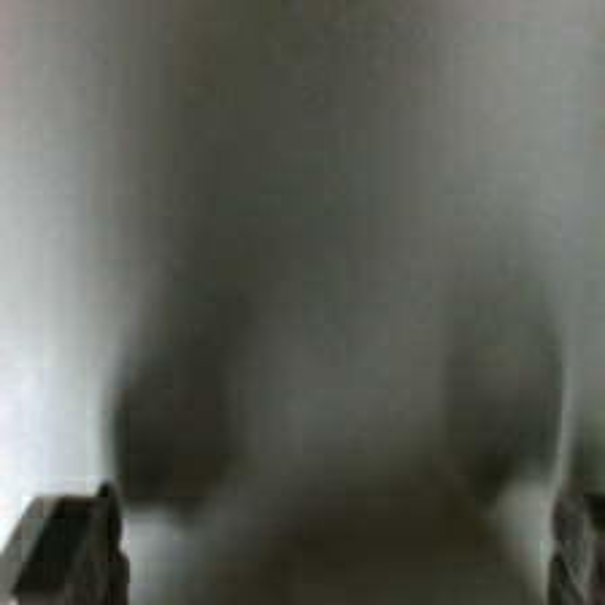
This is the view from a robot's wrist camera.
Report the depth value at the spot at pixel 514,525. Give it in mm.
Somewhere near 93 mm.
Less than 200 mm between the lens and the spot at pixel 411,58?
yes
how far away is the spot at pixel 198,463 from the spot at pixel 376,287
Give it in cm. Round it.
Estimated: 4 cm.
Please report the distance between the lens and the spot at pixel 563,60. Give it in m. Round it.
Depth: 0.08 m.
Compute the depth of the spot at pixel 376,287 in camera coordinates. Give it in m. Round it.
It's about 0.08 m away.
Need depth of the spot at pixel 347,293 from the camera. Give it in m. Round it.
0.08 m.
